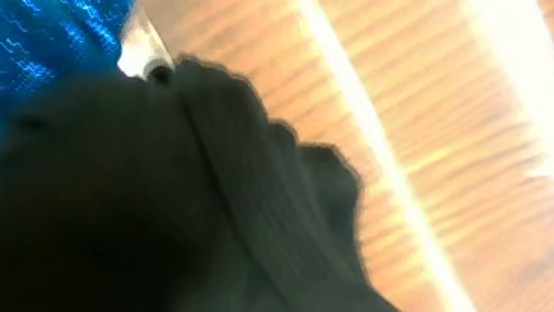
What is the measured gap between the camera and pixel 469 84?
241 millimetres

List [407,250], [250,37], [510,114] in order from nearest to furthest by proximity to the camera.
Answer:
1. [250,37]
2. [407,250]
3. [510,114]

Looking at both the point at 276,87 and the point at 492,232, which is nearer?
the point at 276,87

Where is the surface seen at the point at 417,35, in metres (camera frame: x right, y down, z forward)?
(0.063, -0.055, 0.232)

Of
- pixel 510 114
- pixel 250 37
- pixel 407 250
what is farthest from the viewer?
pixel 510 114

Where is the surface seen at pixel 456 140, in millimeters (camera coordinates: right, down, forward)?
(82, -7, 237)

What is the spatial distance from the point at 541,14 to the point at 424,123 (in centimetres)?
8.9

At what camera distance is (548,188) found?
0.26 meters

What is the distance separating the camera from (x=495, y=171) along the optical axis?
24.4 cm

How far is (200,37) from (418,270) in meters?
0.14

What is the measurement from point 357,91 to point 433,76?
0.04 meters

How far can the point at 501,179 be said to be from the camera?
24.5 centimetres

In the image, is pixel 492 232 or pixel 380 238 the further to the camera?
pixel 492 232

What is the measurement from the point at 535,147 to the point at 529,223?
0.122 ft

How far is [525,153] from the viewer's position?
25.1 cm

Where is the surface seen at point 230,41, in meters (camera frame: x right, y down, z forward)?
(-0.019, -0.046, 0.201)

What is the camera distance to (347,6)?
8.68 inches

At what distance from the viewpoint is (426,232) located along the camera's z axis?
229 millimetres

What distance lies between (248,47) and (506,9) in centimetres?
13.4

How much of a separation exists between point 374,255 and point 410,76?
3.22 inches

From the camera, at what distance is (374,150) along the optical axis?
22.1 cm

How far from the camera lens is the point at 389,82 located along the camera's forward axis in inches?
8.90

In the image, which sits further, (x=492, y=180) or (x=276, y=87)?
(x=492, y=180)
